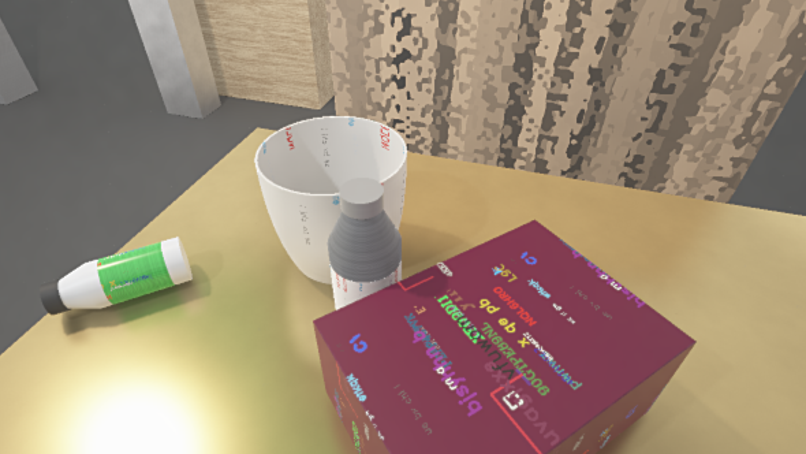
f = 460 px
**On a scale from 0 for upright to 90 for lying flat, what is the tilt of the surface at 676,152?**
~0°

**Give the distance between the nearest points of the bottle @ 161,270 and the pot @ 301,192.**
~87 millimeters

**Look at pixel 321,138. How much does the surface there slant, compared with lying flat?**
~89°

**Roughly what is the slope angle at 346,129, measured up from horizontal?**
~89°

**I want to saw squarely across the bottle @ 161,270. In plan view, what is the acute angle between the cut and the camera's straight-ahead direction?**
~27°

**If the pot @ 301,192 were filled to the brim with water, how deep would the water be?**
~116 millimeters

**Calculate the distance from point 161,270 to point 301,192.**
~152 millimeters

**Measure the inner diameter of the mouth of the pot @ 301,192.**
~130 millimeters

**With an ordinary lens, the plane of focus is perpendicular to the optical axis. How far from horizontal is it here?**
~49°

